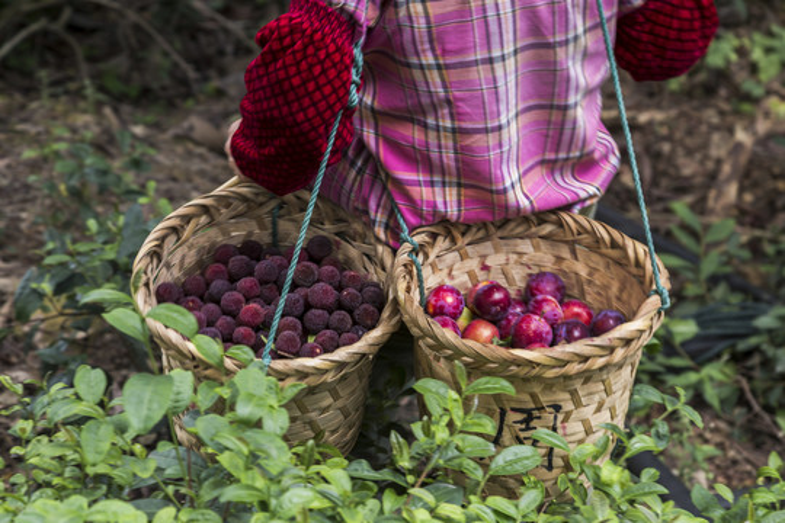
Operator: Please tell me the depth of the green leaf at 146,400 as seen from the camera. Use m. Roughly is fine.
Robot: I'd say 1.08 m.
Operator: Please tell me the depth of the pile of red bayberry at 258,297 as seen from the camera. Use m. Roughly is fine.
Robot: I'd say 1.54 m.
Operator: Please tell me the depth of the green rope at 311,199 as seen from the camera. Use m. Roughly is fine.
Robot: I'd say 1.38 m.
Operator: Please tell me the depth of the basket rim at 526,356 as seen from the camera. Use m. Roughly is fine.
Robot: I'd say 1.30 m.
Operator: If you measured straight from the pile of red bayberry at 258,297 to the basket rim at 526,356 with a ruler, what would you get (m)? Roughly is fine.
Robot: Best guess: 0.39 m.
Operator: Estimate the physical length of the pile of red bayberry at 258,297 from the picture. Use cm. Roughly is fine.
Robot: Somewhere around 28 cm.
